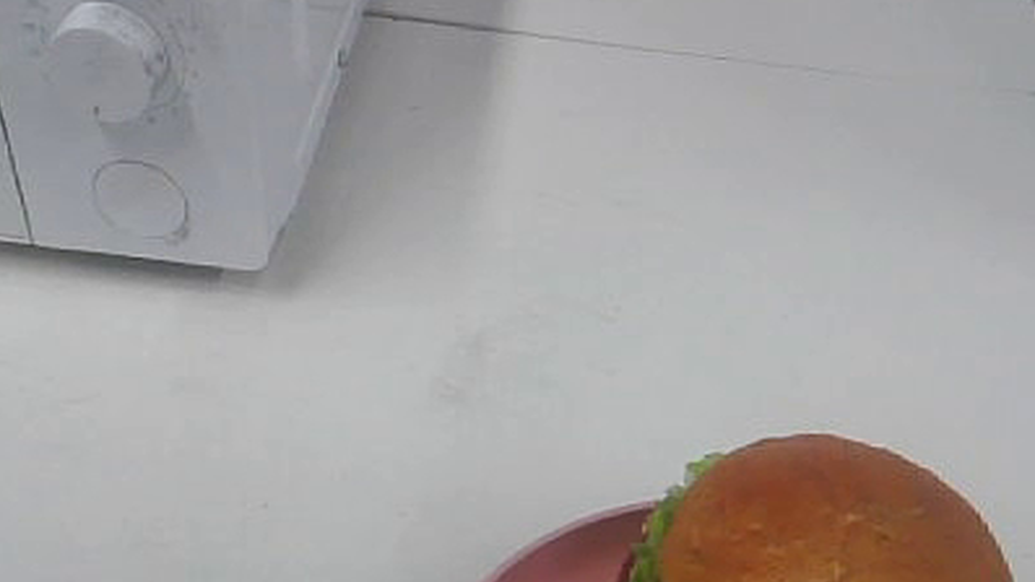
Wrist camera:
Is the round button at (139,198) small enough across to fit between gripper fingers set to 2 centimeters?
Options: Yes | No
No
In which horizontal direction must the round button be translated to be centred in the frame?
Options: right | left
right
